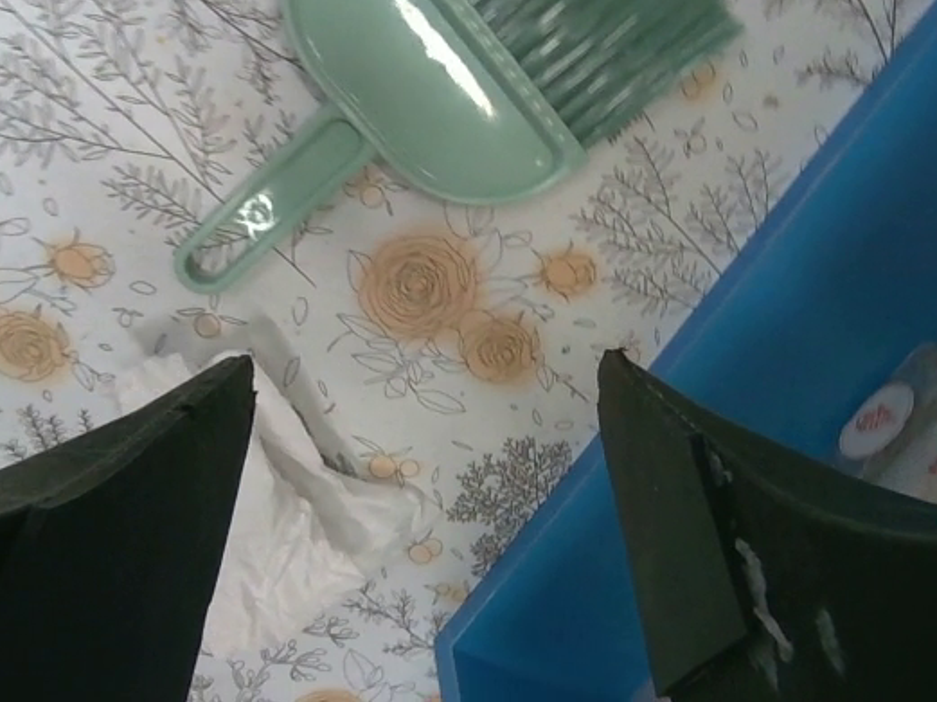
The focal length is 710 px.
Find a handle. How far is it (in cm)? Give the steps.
Location: (330, 152)
Edges: (186, 285), (353, 127)
Apparent span = √((353 - 186)² + (285 - 127)²) = 230 px
Actual span ≈ 8.0 cm
Distance from the camera = focal length · actual span / apparent span = 710 · 8.0 / 230 = 24.7 cm
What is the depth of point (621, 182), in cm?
25.3
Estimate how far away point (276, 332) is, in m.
0.258
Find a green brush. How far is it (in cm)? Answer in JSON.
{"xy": [493, 2], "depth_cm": 22.7}
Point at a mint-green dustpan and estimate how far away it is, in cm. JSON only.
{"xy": [428, 98], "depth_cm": 23.5}
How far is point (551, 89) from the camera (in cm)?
23.9
